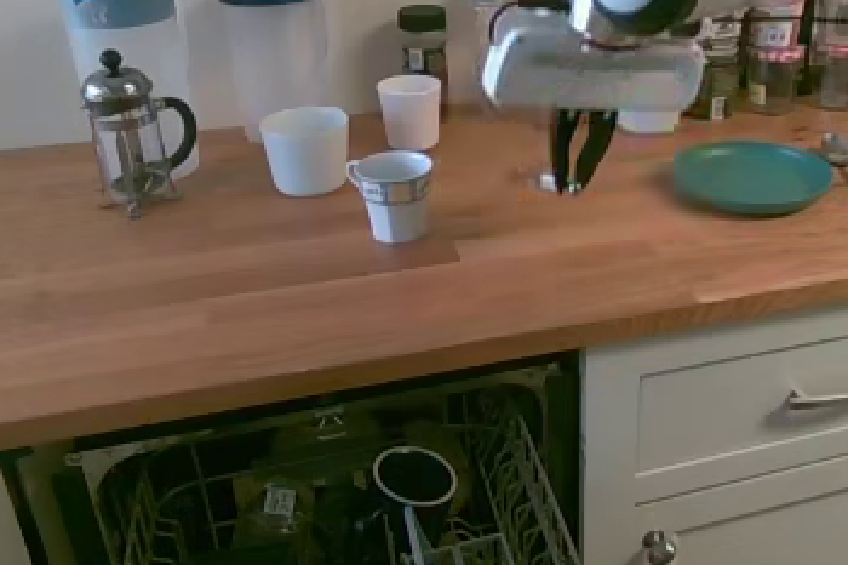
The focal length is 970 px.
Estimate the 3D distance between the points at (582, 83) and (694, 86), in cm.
10.8
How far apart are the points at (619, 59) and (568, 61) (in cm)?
4.7
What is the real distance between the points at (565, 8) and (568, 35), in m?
0.022
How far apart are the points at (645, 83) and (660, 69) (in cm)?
1.8
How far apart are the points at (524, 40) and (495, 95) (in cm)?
5.7
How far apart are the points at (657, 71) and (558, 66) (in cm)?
9.5
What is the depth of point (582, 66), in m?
0.849
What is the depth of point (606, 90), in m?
0.868
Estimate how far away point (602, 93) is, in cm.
86.8
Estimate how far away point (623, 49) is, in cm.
83.4
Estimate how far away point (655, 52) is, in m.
0.851
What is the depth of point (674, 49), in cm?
85.2
